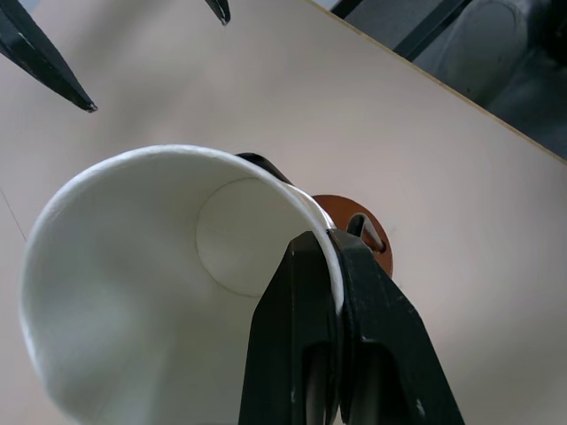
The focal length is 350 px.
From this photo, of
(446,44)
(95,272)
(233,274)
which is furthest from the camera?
(446,44)

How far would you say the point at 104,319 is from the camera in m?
0.087

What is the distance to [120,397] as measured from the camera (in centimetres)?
8.0

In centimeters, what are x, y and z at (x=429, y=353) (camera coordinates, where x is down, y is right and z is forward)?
(2.3, 2.4, 5.7)

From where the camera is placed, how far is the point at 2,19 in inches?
4.35

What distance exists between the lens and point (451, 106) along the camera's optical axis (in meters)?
0.271

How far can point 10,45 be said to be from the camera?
0.363 feet

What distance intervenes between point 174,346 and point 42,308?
4.2cm

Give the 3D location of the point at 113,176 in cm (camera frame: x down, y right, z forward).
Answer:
(-0.7, -3.3, 6.8)

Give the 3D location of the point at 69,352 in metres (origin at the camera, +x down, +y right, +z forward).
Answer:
(0.030, -0.046, 0.074)

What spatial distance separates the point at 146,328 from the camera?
0.101 meters

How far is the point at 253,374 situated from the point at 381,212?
230mm

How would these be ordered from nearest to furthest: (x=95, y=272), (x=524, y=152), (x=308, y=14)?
(x=95, y=272), (x=524, y=152), (x=308, y=14)

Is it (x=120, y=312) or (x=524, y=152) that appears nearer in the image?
(x=120, y=312)

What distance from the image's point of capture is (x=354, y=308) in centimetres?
6.1

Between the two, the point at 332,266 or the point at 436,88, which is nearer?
the point at 332,266

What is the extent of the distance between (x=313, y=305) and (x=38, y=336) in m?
0.057

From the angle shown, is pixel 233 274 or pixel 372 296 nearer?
pixel 372 296

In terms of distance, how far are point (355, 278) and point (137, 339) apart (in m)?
0.065

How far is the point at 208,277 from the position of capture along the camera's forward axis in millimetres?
141

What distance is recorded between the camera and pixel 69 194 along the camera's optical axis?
0.217 feet

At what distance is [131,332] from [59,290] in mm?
26

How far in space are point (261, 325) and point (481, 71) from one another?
50.3 centimetres
